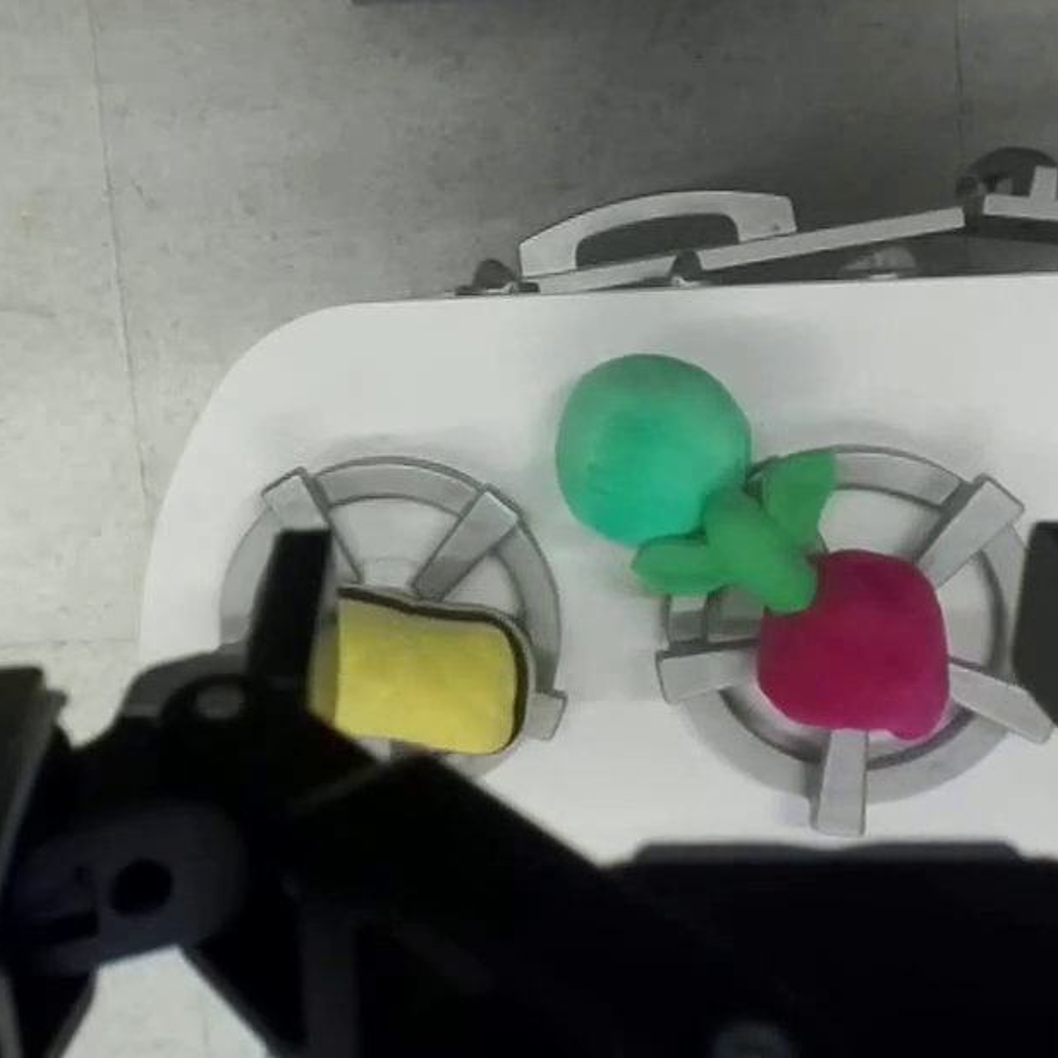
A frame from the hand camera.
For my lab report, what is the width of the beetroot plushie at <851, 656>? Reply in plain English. The beetroot plushie at <851, 656> is roughly 62 mm across.
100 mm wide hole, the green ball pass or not Yes
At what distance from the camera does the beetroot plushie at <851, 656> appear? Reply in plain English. The estimated depth of the beetroot plushie at <851, 656> from the camera is 427 mm.
